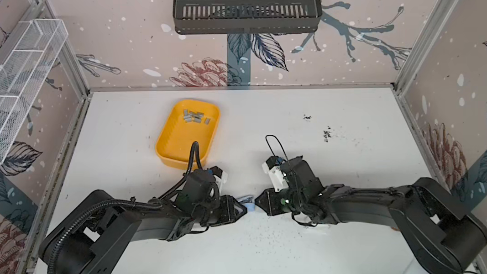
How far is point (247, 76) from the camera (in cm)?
125.0
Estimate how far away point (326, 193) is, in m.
0.716
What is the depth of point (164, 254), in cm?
85.2
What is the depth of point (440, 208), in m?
0.519
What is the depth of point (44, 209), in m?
0.994
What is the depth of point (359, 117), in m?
1.151
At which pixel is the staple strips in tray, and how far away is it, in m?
(188, 116), 1.147 m
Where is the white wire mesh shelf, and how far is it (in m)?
(7, 88), 0.801 m
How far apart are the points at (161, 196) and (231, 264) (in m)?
0.269
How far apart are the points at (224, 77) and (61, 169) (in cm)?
64.2
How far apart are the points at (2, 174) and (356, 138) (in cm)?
102.8
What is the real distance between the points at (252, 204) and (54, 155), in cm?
68.1
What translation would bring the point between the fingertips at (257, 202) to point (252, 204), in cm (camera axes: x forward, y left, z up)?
-0.8, 1.6, -0.4
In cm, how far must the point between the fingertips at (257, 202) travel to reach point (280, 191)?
10.6
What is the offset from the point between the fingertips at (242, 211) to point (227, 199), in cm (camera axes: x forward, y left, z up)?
-8.6, 4.0, 5.5
